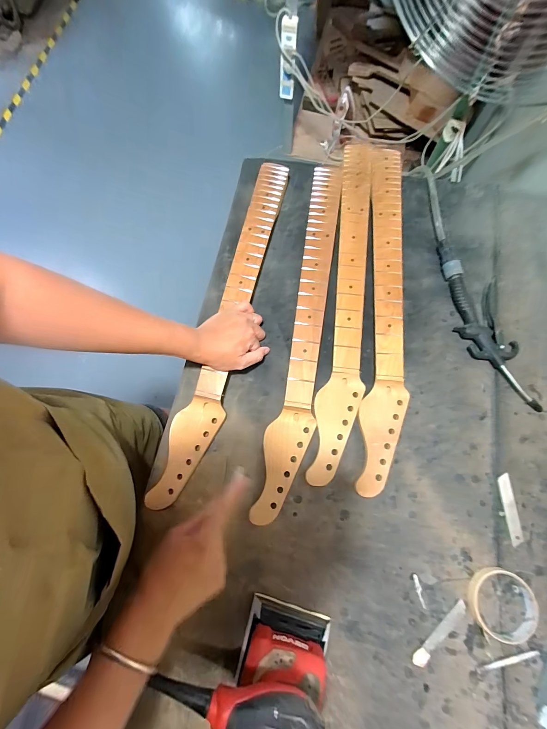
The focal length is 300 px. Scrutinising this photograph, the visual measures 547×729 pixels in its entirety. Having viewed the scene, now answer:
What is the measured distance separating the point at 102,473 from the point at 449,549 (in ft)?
1.633

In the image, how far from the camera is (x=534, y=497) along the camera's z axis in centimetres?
44.7

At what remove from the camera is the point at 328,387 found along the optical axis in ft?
1.606

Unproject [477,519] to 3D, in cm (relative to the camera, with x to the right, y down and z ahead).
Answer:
(30.0, 22.8, 43.9)

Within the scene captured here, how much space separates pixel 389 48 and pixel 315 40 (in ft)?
2.786

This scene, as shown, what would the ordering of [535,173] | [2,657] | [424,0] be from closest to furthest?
[2,657] → [424,0] → [535,173]

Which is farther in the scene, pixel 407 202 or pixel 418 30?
pixel 418 30

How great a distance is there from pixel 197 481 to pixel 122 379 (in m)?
0.568

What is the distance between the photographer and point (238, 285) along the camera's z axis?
1.718 ft

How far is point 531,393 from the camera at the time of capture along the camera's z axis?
0.483m

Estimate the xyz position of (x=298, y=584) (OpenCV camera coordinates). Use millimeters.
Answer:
(36, 314, 426)

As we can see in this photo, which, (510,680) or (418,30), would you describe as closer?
(510,680)

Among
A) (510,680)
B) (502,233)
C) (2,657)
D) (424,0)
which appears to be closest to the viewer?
(2,657)

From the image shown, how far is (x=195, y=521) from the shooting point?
0.369m

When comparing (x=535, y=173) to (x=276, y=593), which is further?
(x=535, y=173)

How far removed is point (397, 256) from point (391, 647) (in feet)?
1.946

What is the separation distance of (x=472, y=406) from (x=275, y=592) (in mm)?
415

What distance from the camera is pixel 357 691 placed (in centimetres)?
38.4

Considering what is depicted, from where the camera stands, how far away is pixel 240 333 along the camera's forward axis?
1.517 feet

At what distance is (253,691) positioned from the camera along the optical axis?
0.301 m

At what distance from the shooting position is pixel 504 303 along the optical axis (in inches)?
20.87

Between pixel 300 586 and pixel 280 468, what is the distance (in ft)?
0.534

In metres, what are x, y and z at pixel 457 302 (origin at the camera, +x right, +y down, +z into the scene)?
(0.321, -0.108, 0.521)
